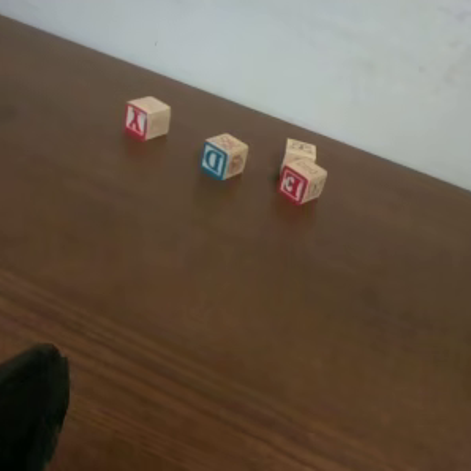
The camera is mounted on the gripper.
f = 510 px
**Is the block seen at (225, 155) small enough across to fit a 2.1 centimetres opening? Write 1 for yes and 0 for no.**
0

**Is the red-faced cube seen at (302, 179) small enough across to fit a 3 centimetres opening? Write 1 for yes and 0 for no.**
0

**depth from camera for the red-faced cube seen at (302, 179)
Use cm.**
46.9 centimetres or so.

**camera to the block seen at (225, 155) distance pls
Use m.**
It's roughly 0.466 metres from the lens.

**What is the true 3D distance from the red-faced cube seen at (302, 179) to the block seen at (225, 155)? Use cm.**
My estimate is 7.3 centimetres.

